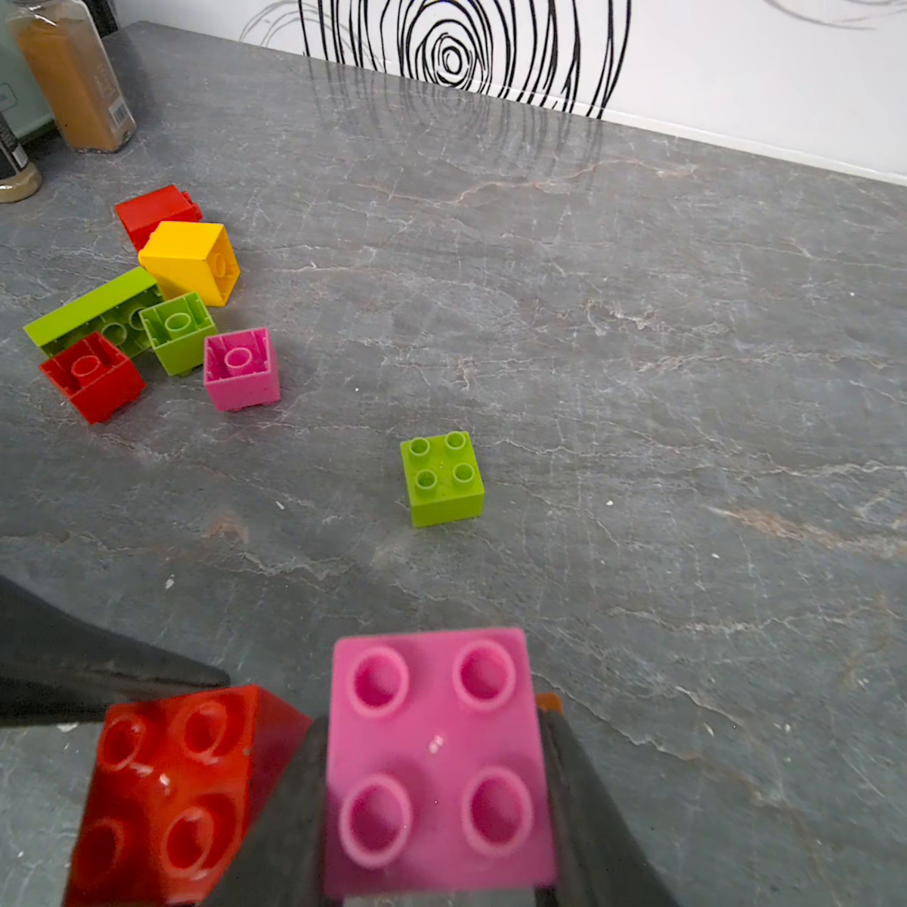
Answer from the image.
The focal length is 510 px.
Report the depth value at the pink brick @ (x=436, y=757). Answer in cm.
about 7.3 cm

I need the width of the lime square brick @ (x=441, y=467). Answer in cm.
about 3.1 cm

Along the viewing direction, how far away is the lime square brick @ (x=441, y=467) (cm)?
about 22.1 cm

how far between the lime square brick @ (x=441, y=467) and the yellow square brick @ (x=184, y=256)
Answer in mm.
about 192 mm

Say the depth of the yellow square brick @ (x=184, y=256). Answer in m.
about 0.286 m

